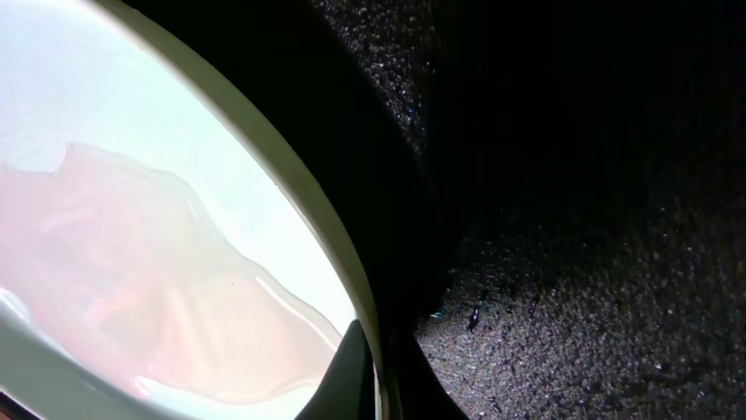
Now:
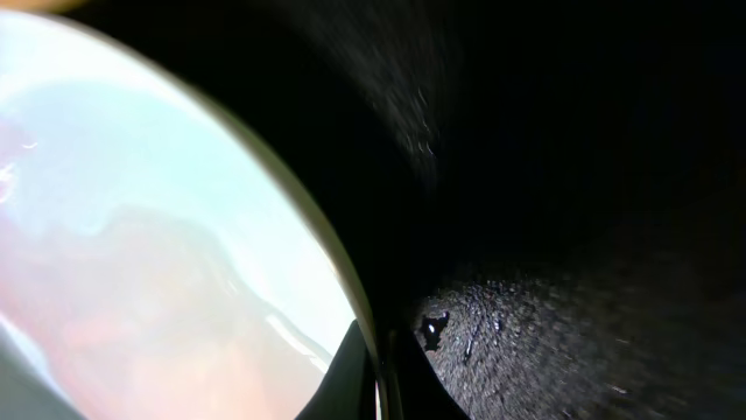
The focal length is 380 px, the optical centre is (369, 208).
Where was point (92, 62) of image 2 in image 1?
out of view
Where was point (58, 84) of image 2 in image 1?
out of view
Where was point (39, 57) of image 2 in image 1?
out of view
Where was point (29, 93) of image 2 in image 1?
out of view
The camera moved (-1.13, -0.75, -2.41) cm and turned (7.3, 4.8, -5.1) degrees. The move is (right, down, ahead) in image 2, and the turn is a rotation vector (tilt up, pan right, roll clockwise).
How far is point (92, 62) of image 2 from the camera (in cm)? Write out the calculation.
Same point in image 1: out of view, so can't triangulate
Depth by eye ≈ 9.9 cm
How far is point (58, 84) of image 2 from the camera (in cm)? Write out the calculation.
Same point in image 1: out of view, so can't triangulate
Depth by eye ≈ 10.3 cm
